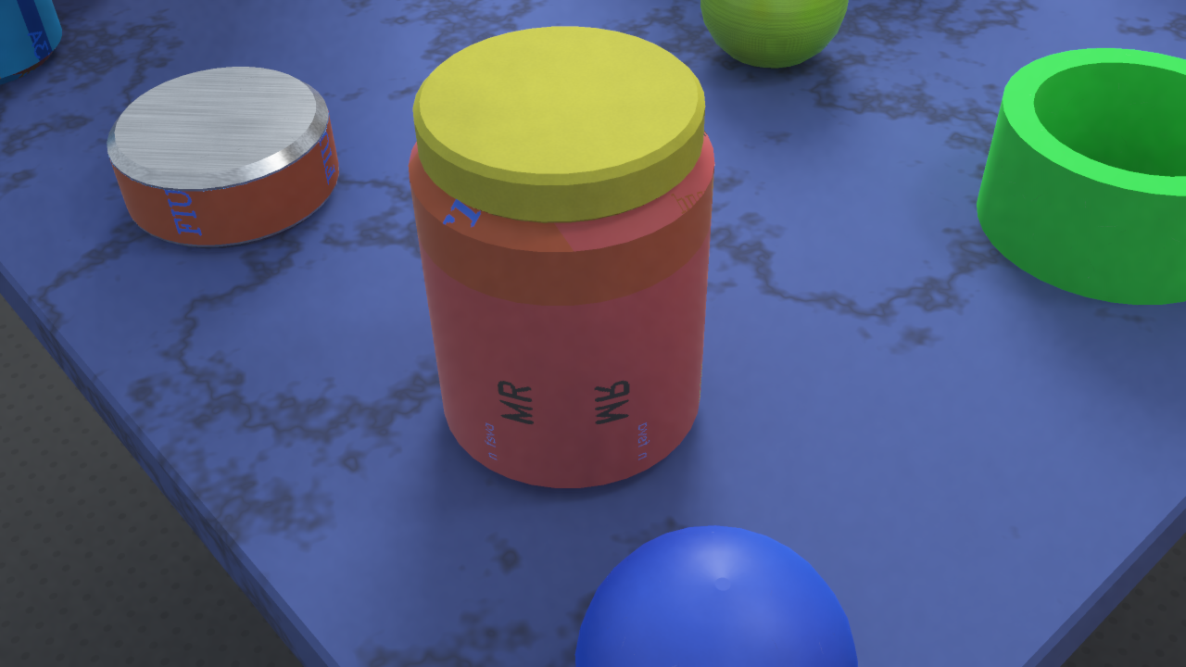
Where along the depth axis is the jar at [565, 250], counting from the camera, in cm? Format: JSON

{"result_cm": 29.8}

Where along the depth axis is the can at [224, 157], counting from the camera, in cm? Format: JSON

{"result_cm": 44.3}

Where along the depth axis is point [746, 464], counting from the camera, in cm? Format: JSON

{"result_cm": 37.3}

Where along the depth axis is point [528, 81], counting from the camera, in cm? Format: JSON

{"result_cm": 32.0}

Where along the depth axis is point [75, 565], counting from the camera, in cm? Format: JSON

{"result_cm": 117.5}

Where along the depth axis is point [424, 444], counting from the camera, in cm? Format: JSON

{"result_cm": 38.2}

